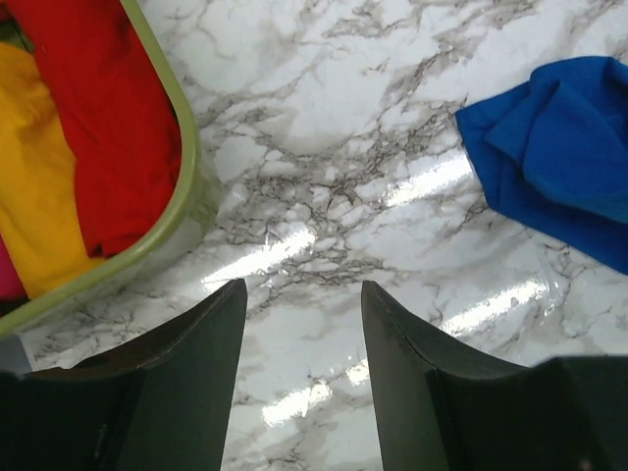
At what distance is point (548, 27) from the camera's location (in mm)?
405

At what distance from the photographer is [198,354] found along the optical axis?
0.302 feet

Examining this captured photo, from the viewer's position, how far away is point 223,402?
115mm

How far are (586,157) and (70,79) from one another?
0.463 m

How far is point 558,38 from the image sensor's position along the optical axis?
405mm

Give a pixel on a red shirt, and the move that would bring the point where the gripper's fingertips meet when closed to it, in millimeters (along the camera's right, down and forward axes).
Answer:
(109,118), offset (-161, -117, 158)

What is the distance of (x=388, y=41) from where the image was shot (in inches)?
15.82

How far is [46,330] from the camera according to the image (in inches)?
15.01

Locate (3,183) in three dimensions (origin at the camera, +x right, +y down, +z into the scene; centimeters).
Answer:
(-23.9, -4.4, 28.9)

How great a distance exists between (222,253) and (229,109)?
149mm

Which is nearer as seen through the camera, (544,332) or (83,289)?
(83,289)

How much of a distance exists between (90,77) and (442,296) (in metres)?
0.369

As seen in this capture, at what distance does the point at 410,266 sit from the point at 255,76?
253 mm

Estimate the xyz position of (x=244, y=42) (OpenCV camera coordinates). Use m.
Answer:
(-0.075, -0.207, 0.399)

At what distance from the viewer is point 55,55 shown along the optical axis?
30.6 centimetres

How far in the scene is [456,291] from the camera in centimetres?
38.9

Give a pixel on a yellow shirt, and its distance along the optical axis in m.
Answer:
(34, 196), 0.292 m

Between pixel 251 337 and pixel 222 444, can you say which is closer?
pixel 222 444

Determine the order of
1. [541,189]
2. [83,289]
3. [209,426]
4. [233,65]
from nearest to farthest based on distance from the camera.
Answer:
1. [209,426]
2. [83,289]
3. [541,189]
4. [233,65]
